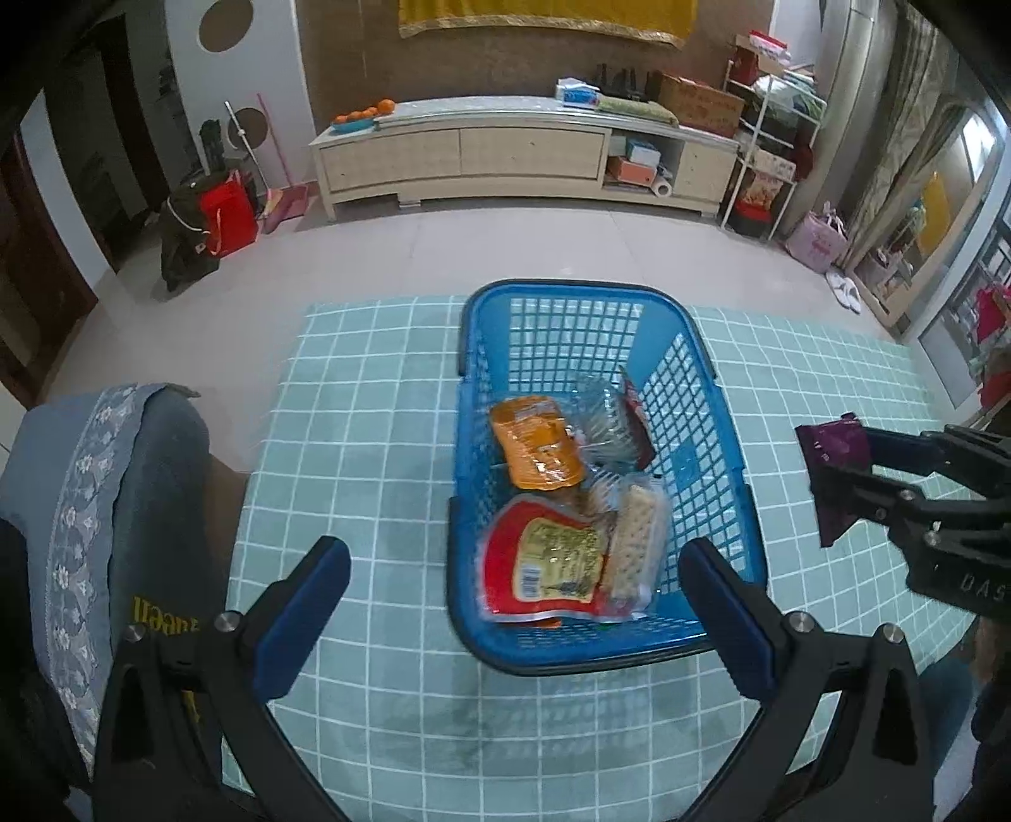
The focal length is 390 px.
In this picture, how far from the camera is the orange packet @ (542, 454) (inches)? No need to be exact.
approx. 12 in
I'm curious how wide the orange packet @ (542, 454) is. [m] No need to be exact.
approx. 0.06 m
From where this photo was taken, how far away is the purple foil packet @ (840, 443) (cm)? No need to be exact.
approx. 12 cm
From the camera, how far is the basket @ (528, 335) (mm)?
approx. 321 mm
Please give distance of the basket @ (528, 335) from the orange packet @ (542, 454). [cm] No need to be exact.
approx. 10 cm
